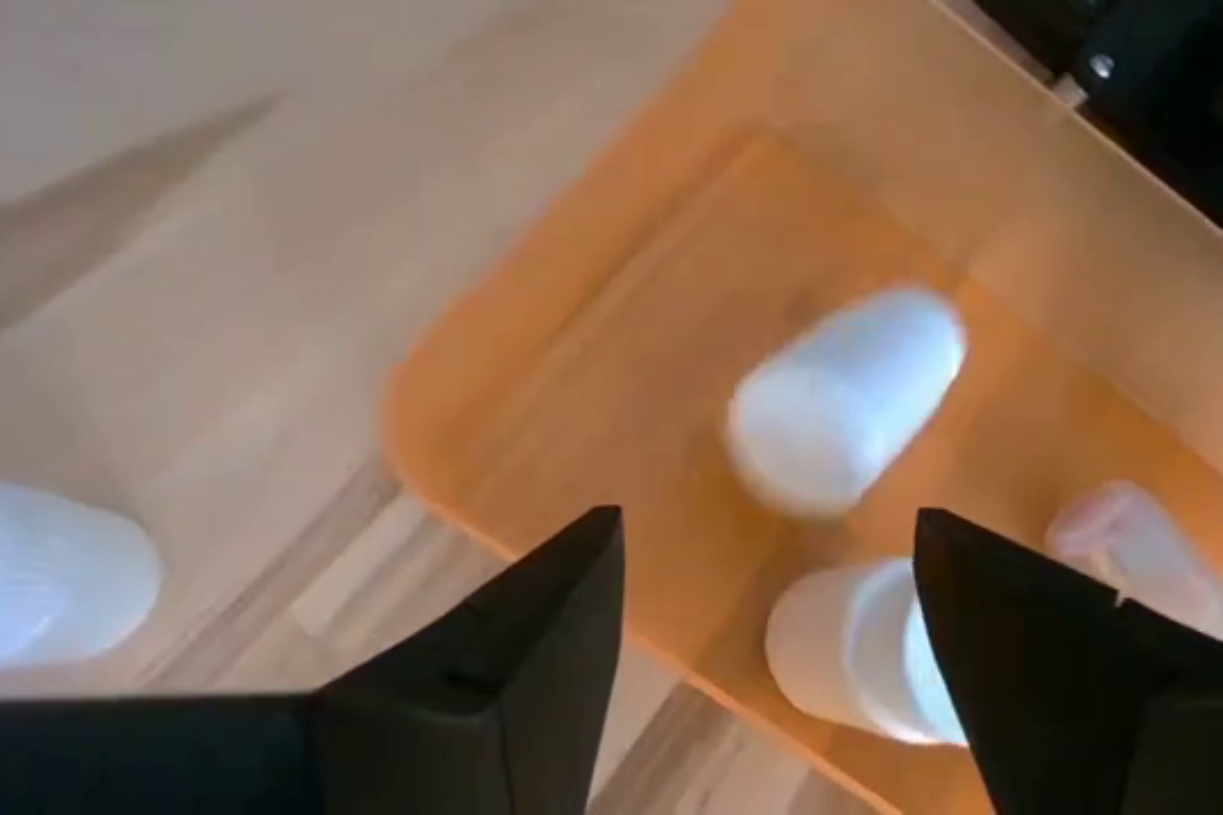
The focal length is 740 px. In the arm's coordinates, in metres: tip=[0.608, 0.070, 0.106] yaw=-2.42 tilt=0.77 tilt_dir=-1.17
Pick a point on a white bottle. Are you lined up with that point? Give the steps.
White bottle: at (66, 558)
Going straight down, the gripper lands at: (639, 603)
Error right in the picture ≈ -0.114 m
Error up in the picture ≈ 0.001 m
Picture right, in the arm's axes = (cos(yaw), sin(yaw)) = (cos(-2.42), sin(-2.42)) = (-0.751, -0.661)
Picture up, in the arm's axes = (-sin(yaw), cos(yaw)) = (0.661, -0.751)
Move = error right × picture right + error up × picture up = -0.114 × (-0.751, -0.661) + 0.001 × (0.661, -0.751) = (0.086, 0.075) m
Goal = tip + move = (0.608, 0.070) + (0.086, 0.075) = (0.694, 0.145) m
Distance to move = √(0.086² + 0.075²) = 0.114 m
Lined up (within 0.02 m)? 0.114 ≥ 0.02, so no
